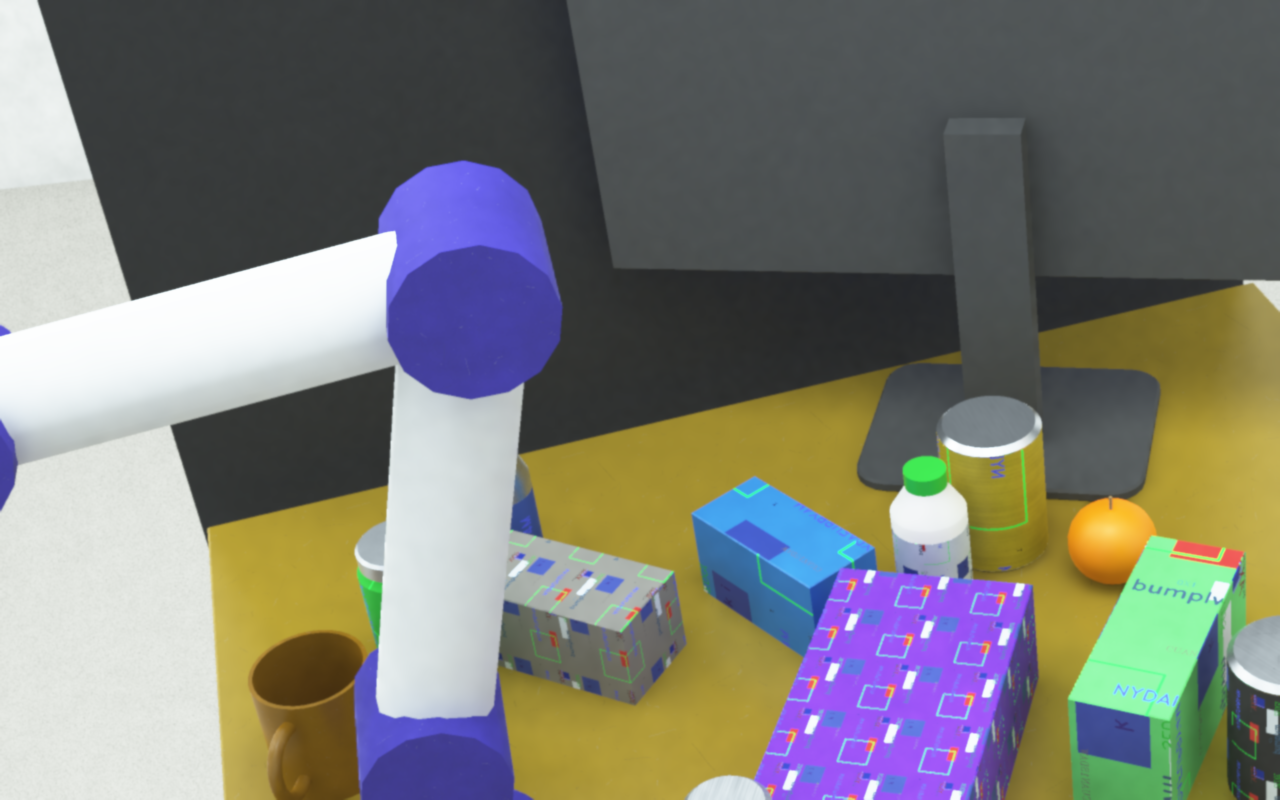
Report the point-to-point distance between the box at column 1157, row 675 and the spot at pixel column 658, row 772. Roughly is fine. approx 0.3 m
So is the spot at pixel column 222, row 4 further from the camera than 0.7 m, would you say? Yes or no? yes
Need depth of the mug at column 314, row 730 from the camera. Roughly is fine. Roughly 1.5 m from the viewpoint.
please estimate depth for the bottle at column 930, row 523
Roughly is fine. 1.5 m.
